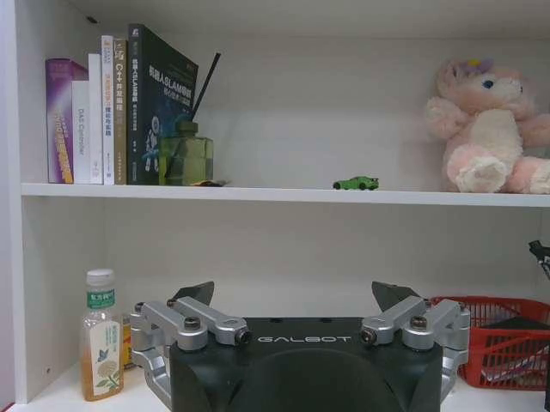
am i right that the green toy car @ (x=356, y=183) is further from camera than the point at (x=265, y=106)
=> No
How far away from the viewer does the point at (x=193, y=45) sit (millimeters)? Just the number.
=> 721
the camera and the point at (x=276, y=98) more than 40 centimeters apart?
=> Yes
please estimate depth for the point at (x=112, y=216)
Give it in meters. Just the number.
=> 0.75
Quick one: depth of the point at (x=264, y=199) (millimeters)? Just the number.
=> 500
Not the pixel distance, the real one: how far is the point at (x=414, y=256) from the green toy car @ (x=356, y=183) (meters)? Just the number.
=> 0.27
